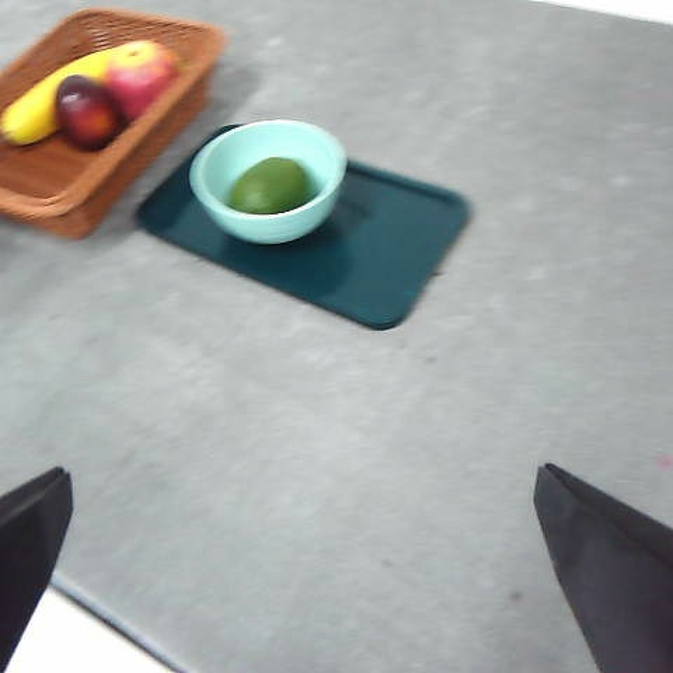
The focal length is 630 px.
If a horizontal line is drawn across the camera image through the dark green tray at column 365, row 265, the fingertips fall below it.
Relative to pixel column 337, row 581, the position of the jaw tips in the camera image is higher.
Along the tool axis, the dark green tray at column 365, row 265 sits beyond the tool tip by 400 mm.
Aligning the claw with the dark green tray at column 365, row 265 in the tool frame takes 51 mm to the right and 63 mm down.
